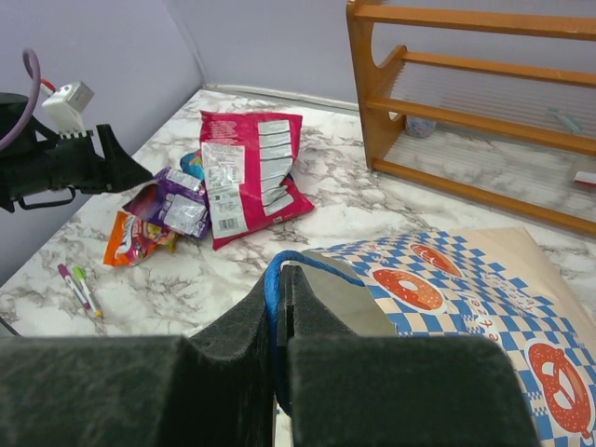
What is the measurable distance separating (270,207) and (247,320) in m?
0.539

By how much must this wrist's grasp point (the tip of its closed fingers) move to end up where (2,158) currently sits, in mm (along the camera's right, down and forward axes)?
(-349, -98, 284)

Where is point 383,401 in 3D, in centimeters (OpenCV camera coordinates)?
(0.7, 1.5, 3.0)

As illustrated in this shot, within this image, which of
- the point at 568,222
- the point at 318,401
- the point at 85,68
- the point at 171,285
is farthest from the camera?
the point at 85,68

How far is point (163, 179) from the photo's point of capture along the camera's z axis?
0.668 metres

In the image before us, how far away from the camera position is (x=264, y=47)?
2.740ft

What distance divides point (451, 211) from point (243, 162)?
1.191 feet

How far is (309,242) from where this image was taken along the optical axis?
624 millimetres

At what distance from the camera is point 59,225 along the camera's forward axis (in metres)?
0.833

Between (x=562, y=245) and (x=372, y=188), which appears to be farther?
(x=372, y=188)

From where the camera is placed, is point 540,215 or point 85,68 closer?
point 540,215

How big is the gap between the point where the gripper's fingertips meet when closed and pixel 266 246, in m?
0.494

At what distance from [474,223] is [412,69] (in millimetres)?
274

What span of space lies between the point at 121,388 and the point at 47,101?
0.590m

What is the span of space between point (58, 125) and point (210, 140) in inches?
9.57

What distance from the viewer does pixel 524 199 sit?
571 millimetres

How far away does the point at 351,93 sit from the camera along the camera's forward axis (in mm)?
805

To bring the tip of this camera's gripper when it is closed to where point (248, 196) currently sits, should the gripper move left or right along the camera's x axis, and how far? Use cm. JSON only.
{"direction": "left", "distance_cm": 8.0}

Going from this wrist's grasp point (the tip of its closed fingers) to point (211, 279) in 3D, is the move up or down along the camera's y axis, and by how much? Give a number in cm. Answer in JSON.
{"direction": "down", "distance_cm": 7.5}

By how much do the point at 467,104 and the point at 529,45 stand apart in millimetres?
112

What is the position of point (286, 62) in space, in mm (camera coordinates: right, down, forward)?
(-31, -372, 836)

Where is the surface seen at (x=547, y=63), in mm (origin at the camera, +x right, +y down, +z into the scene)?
(368, -240, 538)

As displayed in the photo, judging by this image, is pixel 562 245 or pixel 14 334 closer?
pixel 562 245

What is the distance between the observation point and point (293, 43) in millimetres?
780

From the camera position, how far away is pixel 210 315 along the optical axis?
1.924ft

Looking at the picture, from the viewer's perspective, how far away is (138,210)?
67.3 cm

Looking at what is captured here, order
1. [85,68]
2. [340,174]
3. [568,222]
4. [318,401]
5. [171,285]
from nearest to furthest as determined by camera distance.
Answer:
1. [318,401]
2. [568,222]
3. [171,285]
4. [340,174]
5. [85,68]
